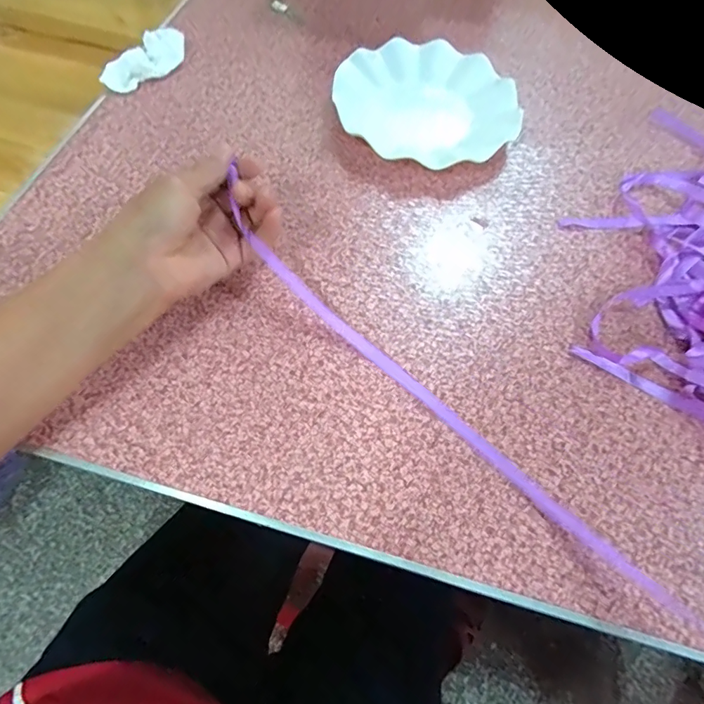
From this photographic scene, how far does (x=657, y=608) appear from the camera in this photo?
27.8cm

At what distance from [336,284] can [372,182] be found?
121 mm

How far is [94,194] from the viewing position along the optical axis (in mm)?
402

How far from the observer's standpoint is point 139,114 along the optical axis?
442mm

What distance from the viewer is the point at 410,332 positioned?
1.171 ft

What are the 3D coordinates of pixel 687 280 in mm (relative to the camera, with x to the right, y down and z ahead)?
(281, -60, 378)

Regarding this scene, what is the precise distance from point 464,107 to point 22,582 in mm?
1123

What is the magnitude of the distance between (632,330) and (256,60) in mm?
468

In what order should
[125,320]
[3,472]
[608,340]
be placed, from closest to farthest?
1. [125,320]
2. [608,340]
3. [3,472]

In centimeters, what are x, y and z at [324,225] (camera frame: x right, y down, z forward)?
(-2.4, -11.1, 39.8)

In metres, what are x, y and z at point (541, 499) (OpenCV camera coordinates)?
(0.128, 0.099, 0.304)

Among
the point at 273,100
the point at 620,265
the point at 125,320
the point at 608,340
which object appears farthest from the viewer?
the point at 273,100

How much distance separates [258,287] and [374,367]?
0.116m

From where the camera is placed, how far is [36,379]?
0.266m

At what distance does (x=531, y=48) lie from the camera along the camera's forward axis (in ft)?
1.761

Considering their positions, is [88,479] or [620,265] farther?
[88,479]

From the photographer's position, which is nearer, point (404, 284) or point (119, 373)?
point (119, 373)

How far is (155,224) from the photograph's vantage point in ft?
0.942

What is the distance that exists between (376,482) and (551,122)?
0.422 m

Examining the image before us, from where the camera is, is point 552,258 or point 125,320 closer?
point 125,320

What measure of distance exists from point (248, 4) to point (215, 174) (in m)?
0.364

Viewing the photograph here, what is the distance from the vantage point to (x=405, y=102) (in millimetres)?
451

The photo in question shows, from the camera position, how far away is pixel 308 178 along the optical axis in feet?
1.388
